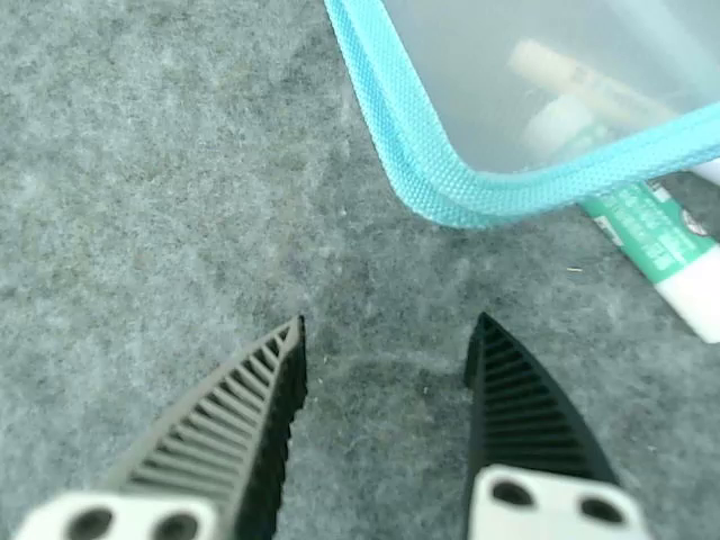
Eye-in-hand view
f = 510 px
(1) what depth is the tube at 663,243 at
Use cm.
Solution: 14 centimetres
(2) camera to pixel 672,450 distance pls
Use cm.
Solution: 13 centimetres
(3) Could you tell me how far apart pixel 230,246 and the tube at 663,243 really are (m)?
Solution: 0.12 metres
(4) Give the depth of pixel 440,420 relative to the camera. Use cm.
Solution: 14 centimetres
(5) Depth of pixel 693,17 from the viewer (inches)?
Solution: 6 inches
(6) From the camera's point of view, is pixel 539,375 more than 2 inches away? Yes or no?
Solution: Yes
